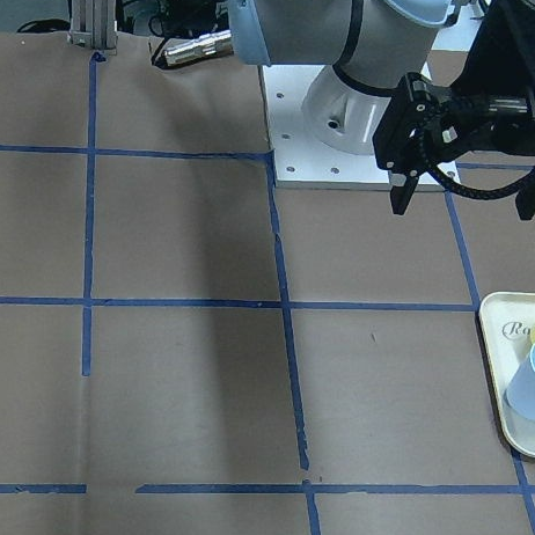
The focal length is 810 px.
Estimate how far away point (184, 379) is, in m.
0.919
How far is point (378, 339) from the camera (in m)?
0.958
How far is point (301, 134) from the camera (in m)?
1.103
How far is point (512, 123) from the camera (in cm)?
41.7
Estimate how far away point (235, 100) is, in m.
1.153
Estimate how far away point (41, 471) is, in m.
0.859
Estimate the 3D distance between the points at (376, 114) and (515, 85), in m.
0.617
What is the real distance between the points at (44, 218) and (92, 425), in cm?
29.9
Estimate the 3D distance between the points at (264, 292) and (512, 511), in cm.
37.0
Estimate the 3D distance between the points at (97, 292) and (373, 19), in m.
0.453
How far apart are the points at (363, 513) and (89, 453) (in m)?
0.297
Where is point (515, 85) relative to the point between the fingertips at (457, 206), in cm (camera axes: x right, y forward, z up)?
-1.5, -12.5, 4.4
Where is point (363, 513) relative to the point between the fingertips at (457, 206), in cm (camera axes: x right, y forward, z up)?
0.2, 26.7, -27.1
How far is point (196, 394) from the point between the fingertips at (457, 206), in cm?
39.6
